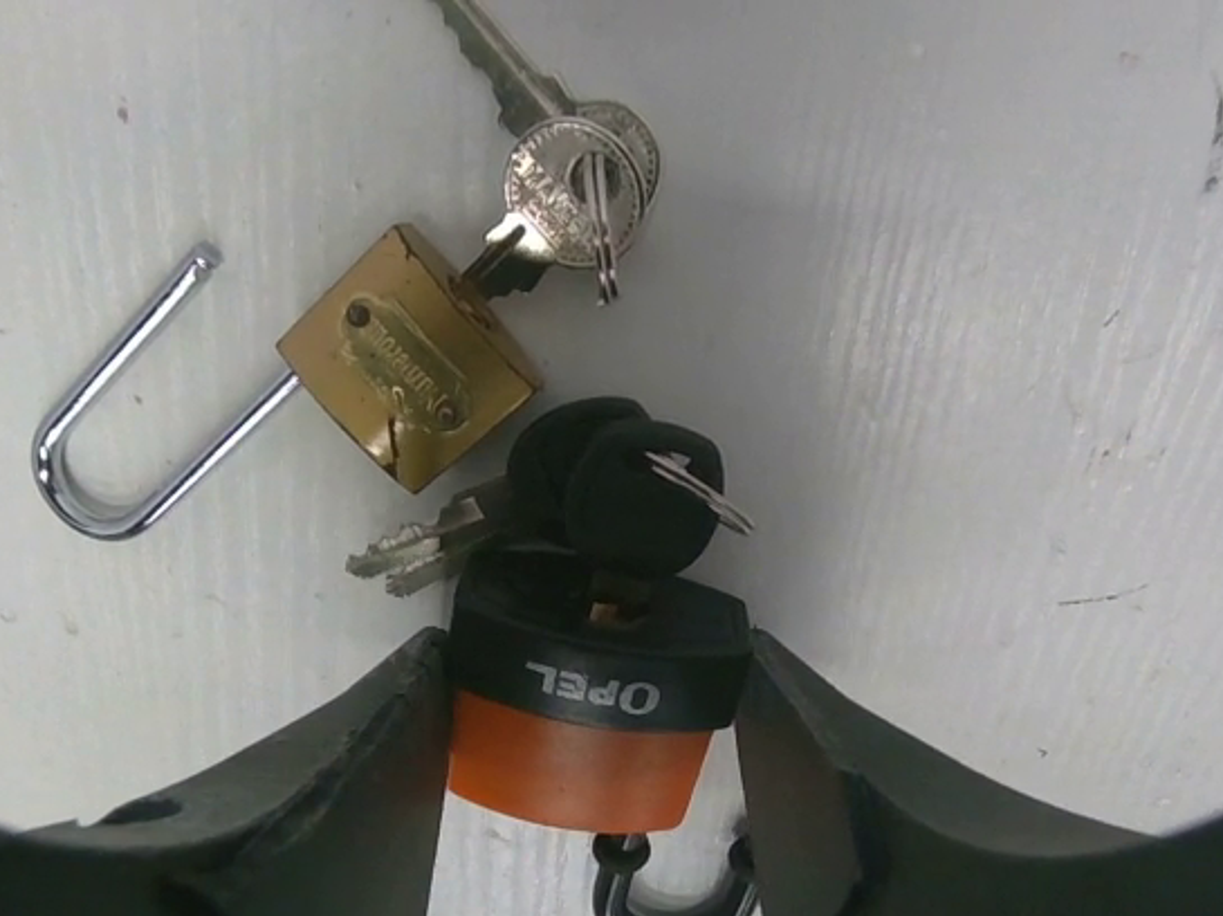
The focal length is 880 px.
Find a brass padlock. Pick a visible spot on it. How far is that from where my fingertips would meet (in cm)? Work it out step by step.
Where the fingertips would meet: pixel (596, 648), depth ≈ 14.9 cm
Brass padlock: pixel (405, 353), depth ≈ 12.2 cm
Ahead = object depth - fingertip depth = 12.2 - 14.9 = -2.7 cm
Right of the fingertips ≈ -2.6 cm
Down from the fingertips ≈ -4.4 cm
Total distance = √(ahead² + right² + down²) = √((-2.7)² + (-2.6)² + (-4.4)²) = 5.8 cm
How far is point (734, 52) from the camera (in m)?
0.114
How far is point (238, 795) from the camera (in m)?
0.078
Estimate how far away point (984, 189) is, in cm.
11.9
